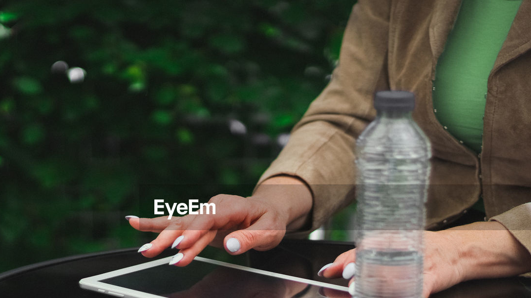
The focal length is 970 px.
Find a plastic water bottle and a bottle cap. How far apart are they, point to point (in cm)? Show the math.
Plastic water bottle: at (391, 224), depth ~ 76.5 cm
Bottle cap: at (394, 100), depth ~ 73.5 cm
Difference across the image ~ 9.4 cm
Depth difference = 76.5 - 73.5 = 3.0 cm
Distance = sqrt(difference across the image**2 + depth difference**2) = sqrt(9.4**2 + 3.0**2) = 9.9 cm
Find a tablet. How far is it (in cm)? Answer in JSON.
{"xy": [223, 294], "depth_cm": 89.1}
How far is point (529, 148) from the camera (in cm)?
113.0
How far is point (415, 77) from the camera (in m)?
1.245
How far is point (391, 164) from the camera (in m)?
0.773
